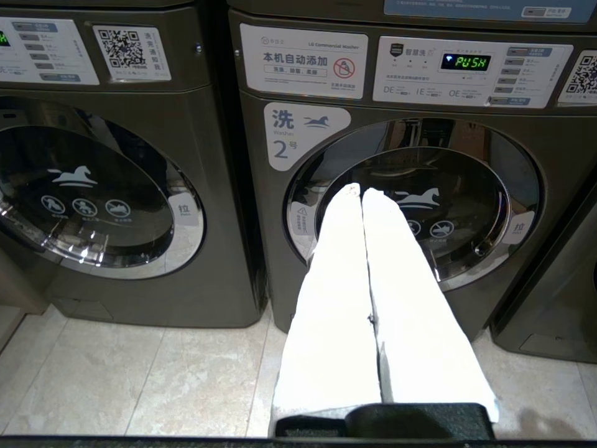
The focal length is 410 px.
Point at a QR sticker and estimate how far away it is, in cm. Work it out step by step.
Location: (131, 45)
Endpoints: (131, 79), (132, 26)
Span in pixels = sqrt((132 - 131)^2 + (79 - 26)^2) = 53 px
True span: about 8.3 cm
Distance from the camera = focal length * true span / span in pixels = 410 * 8.3 / 53 = 64.2 cm
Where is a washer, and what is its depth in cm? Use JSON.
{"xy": [78, 153], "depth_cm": 81.2}
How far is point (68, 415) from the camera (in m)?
1.152
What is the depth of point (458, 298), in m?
1.087
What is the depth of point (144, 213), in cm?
93.0
